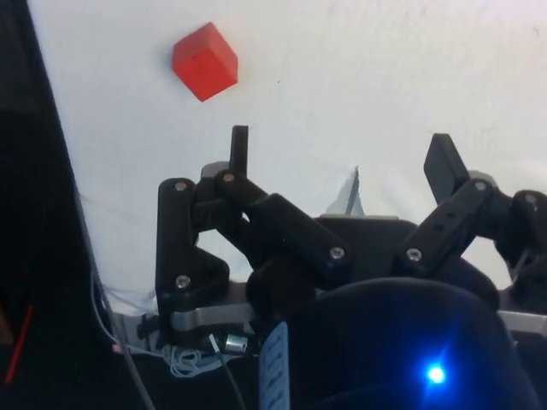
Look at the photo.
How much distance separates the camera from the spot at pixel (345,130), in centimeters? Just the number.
65.3
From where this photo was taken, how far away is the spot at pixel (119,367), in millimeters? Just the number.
1042
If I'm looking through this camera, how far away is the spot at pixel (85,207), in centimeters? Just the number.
73.4
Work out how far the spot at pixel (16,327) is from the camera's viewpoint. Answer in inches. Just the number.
41.3
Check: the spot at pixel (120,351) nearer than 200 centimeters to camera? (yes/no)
Yes
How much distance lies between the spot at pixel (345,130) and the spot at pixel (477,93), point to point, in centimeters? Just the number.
15.9
